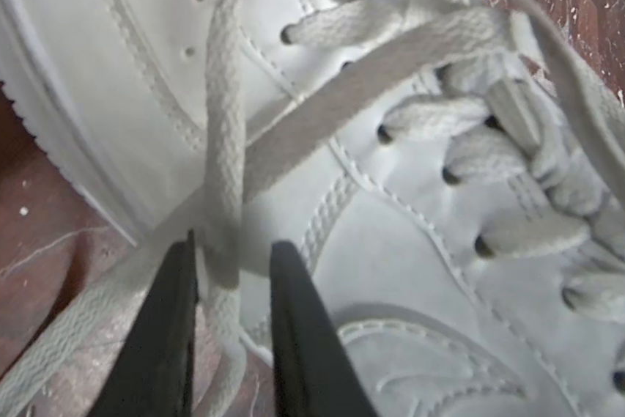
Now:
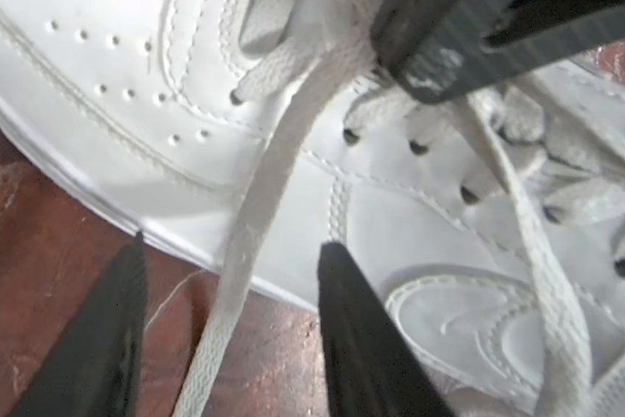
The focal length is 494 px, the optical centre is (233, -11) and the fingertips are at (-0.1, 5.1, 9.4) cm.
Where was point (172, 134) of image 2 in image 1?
[188, 45]
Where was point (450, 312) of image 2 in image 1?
[399, 368]
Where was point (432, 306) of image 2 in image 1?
[383, 355]
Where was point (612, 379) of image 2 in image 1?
out of view
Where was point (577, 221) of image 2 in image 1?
[594, 314]
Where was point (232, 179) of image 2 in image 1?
[231, 128]
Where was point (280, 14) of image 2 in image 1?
out of view
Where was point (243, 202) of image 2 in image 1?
[229, 163]
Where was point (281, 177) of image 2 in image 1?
[302, 150]
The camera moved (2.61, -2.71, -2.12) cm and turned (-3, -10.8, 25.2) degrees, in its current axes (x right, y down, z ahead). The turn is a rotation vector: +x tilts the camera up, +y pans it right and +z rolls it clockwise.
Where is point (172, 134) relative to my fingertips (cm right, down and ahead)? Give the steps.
In image 1: (188, 45)
Lens distortion: small
Without the rotation = (188, 45) rotated by (3, 10.8, -25.2) degrees = (301, 13)
Parallax in x = 301 - 172 = 129 px
Pixels from centre = 301 - 233 = 68 px
Depth = (focal length * move right - pixels from centre * move ahead) / parallax = (494 * 2.61 - 68 * (-2.12)) / 129 = (1289.34 - (-144.16)) / 129 = 1433.5 / 129 = 11.1 cm
Right of the camera ≈ -1.4 cm
Down from the camera ≈ 3.0 cm
From the fingertips = (right, down, depth) - fingertips = (-1.4, 3.0, 11.1) - (-0.1, 5.1, 9.4) = (-1.3, -2.1, 1.7) cm
Would the fingertips close on that exact spot? no
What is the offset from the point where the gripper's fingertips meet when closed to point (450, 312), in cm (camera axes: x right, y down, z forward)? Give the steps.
In image 1: (399, 368)
Lens distortion: small
Without the rotation = (399, 368) rotated by (3, 10.8, -25.2) degrees = (659, 236)
Parallax in x = 659 - 450 = 209 px
Pixels from centre = 659 - 233 = 426 px
Depth = (focal length * move right - pixels from centre * move ahead) / parallax = (494 * 2.61 - 426 * (-2.12)) / 209 = (1289.34 - (-903.12)) / 209 = 2192.46 / 209 = 10.5 cm
Right of the camera ≈ 4.6 cm
Down from the camera ≈ 6.4 cm
From the fingertips = (right, down, depth) - fingertips = (4.6, 6.4, 10.5) - (-0.1, 5.1, 9.4) = (4.7, 1.3, 1.1) cm
Would the fingertips close on that exact spot? maybe
